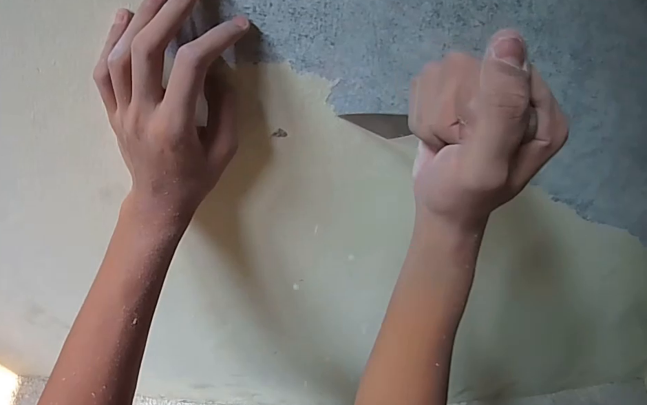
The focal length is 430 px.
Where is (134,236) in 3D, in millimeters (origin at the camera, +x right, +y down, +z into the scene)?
(-144, 25, 302)

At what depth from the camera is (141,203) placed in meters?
0.30

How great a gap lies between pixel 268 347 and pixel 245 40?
0.47m

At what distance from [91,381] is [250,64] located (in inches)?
10.55

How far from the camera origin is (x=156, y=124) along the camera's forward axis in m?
0.25

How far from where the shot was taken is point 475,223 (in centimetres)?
22.9

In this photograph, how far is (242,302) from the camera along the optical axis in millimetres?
504

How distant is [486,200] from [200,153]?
18.2cm

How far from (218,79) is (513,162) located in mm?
192

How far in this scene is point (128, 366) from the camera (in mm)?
292

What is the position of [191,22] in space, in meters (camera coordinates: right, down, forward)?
(-0.083, -0.125, 0.261)

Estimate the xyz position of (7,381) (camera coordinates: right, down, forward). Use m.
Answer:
(-0.617, 0.361, 0.620)

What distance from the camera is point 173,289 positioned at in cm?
46.8

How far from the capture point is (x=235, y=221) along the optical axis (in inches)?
15.85

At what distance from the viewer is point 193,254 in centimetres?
43.0

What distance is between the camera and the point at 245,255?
0.44 metres

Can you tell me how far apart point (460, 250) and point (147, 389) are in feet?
2.35

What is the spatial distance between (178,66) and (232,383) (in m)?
0.62
